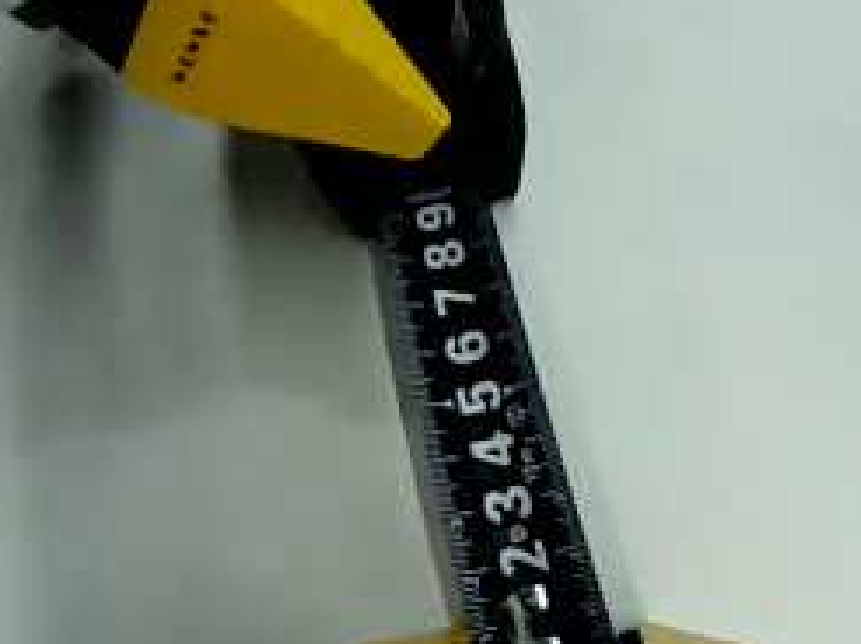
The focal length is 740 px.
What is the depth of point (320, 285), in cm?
15.6
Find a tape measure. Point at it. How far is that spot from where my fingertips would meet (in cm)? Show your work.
Where the fingertips would meet: at (561, 627), depth: about 12.5 cm
Tape measure: at (481, 435), depth: about 12.8 cm
Forward = object depth - fingertip depth = 12.8 - 12.5 = 0.3 cm
Right of the fingertips: about -1.4 cm
Down from the fingertips: about -3.6 cm
Total distance = sqrt(forward^2 + right^2 + down^2) = sqrt(0.3^2 + (-1.4)^2 + (-3.6)^2) = 3.9 cm
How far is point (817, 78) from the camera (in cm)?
17.5
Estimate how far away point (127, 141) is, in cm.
17.6
